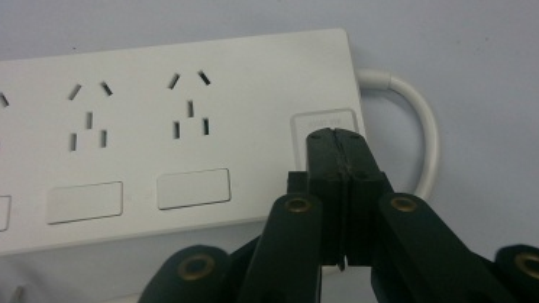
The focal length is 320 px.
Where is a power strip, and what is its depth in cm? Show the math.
Pixel: (152, 134)
Edge pixels: (167, 45), (185, 228)
Size in pixels = sqrt((185 - 167)^2 + (228 - 45)^2) = 184 px
Real size ≈ 8.4 cm
Depth = focal length * real size / size in pixels = 320 * 8.4 / 184 = 14.6 cm
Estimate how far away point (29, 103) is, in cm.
13.9
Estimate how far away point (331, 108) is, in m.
0.143
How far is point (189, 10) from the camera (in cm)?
18.1
